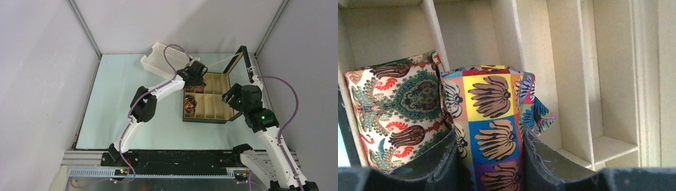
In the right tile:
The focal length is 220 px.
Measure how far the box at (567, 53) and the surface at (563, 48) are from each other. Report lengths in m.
0.006 metres.
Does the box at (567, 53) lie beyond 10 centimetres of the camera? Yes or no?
Yes.
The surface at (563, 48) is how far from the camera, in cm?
21.4 centimetres.
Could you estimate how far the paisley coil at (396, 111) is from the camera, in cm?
11.3 centimetres.
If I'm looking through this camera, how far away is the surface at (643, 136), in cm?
23.1 centimetres.
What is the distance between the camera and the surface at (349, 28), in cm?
16.3 centimetres.
